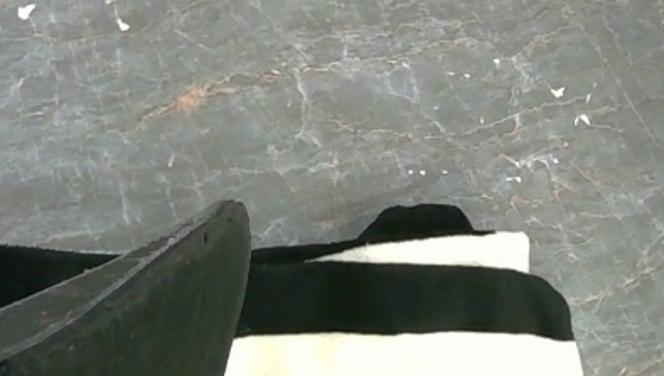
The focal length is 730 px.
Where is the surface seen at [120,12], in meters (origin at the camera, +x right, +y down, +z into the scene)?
(-0.115, -0.098, 0.422)

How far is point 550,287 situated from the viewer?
0.38 meters

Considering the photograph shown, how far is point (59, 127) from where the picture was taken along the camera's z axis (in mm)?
392

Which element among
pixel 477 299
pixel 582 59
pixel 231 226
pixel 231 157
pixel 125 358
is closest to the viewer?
pixel 125 358

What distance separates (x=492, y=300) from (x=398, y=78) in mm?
153

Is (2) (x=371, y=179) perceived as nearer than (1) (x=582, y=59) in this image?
Yes

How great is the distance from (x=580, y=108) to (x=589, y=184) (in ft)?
0.18

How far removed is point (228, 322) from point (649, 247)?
1.182 feet

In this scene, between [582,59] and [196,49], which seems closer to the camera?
[196,49]

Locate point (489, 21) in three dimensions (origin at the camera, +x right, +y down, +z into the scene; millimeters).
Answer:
(106, -112, 475)

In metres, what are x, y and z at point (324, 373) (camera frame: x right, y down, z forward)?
(-0.002, 0.081, 0.335)

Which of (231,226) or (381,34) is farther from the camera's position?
(381,34)

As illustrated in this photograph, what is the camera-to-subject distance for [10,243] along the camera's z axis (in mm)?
367

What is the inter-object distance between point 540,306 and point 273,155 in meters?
0.16

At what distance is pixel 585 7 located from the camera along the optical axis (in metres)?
0.50

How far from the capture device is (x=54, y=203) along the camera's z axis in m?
0.38

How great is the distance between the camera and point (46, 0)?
16.41 inches

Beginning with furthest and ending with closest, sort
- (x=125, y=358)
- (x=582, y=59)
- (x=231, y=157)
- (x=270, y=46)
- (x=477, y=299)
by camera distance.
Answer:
(x=582, y=59), (x=270, y=46), (x=231, y=157), (x=477, y=299), (x=125, y=358)

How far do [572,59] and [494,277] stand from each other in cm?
19.1

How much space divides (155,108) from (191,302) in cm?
29.5

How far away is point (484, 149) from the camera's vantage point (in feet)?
1.43

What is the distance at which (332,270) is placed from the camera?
347mm

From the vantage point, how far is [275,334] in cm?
33.8
